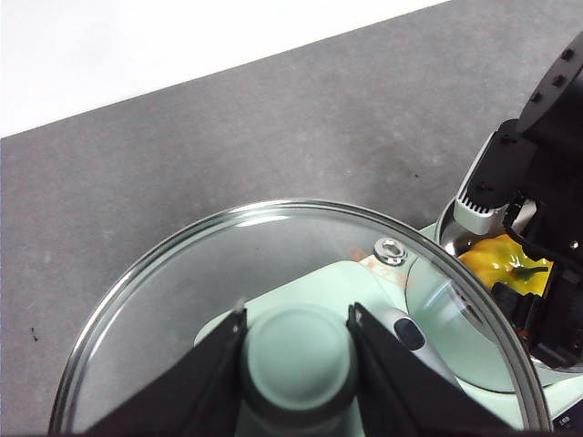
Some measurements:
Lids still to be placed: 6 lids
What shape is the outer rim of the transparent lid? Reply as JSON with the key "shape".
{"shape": "circle"}

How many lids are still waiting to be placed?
There are 6 lids still to be placed.

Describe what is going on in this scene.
A black gripper holds a clear lid by its pale green knob above a mint-green appliance on a grey table. To the right, a second black gripper reaches over a metal pot with a yellow vegetable-like item inside.

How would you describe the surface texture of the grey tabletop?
Finely mottled

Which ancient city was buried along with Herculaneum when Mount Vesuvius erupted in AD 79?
Pompeii

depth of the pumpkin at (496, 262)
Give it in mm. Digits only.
322

